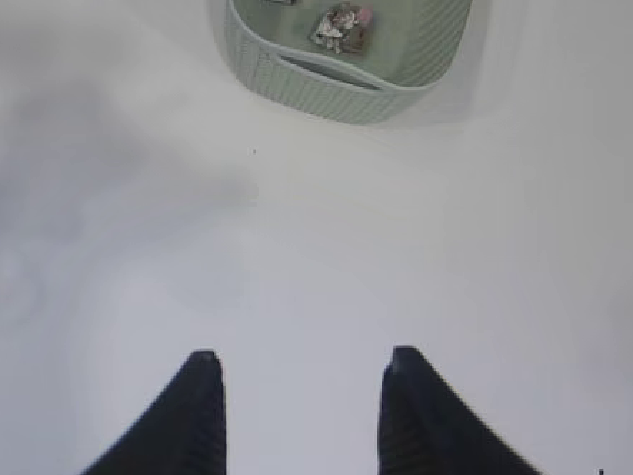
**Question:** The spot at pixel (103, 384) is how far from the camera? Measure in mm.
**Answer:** around 427 mm

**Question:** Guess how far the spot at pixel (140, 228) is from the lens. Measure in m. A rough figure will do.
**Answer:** around 0.46 m

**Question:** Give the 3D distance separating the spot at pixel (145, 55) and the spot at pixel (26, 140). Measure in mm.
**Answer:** around 100 mm

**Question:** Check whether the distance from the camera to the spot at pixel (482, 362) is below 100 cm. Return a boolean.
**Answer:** true

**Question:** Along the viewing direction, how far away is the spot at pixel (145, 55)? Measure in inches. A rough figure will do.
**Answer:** around 19 in

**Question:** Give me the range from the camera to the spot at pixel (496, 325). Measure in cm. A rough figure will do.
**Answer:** around 50 cm

